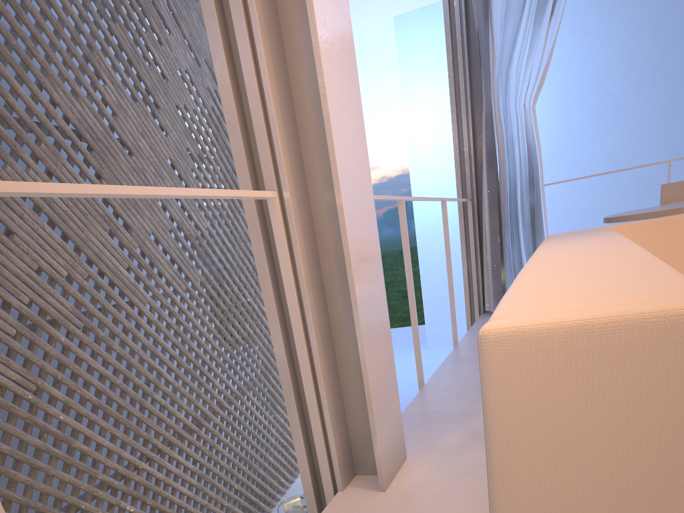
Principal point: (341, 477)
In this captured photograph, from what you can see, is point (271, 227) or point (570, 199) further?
point (570, 199)

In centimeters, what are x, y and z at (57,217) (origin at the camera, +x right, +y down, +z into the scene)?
(-120, -110, 232)

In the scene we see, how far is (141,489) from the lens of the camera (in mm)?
4557

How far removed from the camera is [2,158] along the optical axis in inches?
82.5

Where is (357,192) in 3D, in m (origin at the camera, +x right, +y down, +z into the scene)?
(0.02, -0.43, 0.82)

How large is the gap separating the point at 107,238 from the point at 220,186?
1409 millimetres

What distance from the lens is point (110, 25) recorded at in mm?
2723

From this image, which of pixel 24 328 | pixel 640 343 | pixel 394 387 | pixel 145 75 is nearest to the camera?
pixel 640 343

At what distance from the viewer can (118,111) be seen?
2.74m

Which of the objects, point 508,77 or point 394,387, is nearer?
point 394,387

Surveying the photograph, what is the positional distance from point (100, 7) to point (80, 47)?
0.32m

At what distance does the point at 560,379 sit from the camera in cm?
29

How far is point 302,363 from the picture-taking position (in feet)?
2.94

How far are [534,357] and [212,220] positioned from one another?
3802 millimetres

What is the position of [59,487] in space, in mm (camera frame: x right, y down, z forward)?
(-1213, 45, 2356)

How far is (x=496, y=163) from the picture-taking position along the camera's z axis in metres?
2.24

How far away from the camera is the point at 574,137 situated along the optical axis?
715 cm

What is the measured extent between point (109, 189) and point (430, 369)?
7.47m

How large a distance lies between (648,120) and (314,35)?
26.9ft

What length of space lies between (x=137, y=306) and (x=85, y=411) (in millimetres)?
719

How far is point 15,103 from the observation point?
2.15m

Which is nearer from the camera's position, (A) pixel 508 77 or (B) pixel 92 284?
(A) pixel 508 77

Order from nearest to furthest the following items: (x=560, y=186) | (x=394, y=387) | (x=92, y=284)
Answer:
(x=394, y=387) < (x=92, y=284) < (x=560, y=186)
